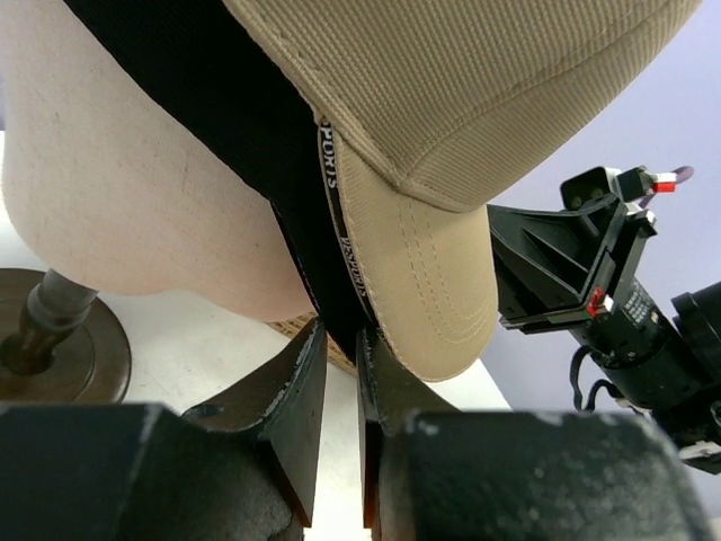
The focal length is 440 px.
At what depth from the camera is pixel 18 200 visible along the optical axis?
0.168 m

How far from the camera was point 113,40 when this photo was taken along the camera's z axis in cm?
8.2

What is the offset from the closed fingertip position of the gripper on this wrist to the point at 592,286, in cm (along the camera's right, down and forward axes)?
(14.1, -1.1, 10.7)

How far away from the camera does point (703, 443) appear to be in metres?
0.304

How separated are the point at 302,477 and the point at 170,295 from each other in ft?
1.357

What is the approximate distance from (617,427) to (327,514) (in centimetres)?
49.1

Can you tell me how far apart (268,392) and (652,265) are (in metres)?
0.835

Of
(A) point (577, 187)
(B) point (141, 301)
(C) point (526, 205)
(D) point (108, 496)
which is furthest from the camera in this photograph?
(C) point (526, 205)

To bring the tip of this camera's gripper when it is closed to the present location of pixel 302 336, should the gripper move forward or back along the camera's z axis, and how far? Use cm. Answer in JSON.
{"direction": "back", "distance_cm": 2.5}

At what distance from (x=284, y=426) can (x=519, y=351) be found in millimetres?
900

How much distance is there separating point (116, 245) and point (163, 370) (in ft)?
0.956

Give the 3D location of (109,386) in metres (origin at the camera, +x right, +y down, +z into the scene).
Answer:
(-0.200, 0.089, 0.354)

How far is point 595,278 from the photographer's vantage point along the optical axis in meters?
0.259

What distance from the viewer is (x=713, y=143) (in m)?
0.670

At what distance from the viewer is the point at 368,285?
0.128 metres

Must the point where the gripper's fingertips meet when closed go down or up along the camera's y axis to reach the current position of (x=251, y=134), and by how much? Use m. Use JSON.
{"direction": "up", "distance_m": 0.046}

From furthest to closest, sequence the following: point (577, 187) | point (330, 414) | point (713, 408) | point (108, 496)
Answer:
point (330, 414)
point (577, 187)
point (713, 408)
point (108, 496)

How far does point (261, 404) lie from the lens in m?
0.078

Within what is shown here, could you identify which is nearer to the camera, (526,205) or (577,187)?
(577,187)

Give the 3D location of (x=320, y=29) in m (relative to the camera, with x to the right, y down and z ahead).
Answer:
(-0.006, -0.041, 0.074)

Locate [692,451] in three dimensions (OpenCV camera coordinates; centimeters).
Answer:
(23.5, 12.3, 30.7)

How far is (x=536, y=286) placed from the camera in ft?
0.869

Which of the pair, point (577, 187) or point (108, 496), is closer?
point (108, 496)

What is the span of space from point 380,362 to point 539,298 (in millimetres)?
206

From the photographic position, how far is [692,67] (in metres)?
0.668

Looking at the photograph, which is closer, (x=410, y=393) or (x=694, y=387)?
(x=410, y=393)

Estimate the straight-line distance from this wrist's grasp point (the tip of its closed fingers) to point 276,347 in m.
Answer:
0.396
